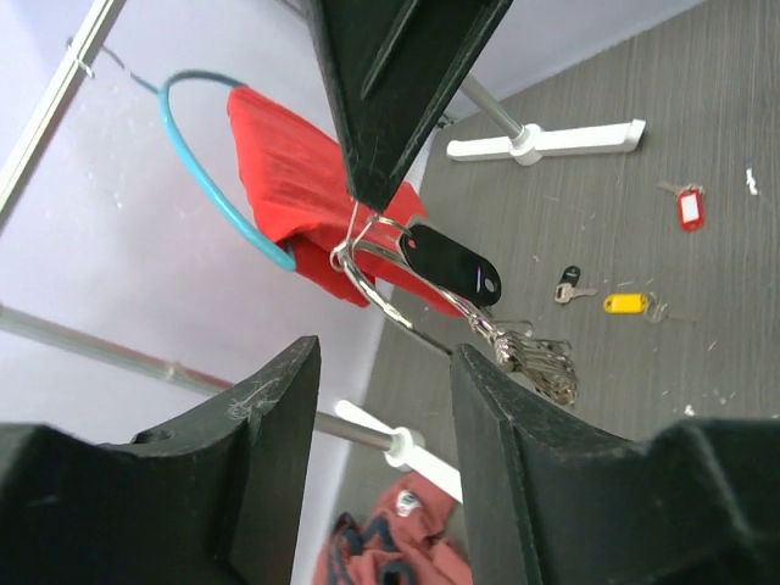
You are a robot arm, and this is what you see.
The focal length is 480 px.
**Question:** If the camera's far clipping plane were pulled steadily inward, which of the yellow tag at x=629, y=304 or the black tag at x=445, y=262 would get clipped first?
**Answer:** the yellow tag

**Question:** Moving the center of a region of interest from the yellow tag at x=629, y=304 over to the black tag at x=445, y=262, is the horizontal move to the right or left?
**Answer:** left

